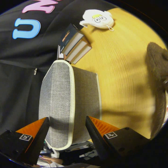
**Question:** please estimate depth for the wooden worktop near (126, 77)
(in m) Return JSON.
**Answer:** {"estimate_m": 0.210}

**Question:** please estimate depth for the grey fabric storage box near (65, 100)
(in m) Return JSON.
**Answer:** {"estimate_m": 0.149}

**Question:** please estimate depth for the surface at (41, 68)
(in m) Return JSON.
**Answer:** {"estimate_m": 1.001}

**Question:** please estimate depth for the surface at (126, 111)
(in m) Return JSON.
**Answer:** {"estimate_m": 0.184}

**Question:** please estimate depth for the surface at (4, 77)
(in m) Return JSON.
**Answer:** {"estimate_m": 0.646}

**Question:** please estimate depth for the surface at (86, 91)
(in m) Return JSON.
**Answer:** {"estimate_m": 0.228}

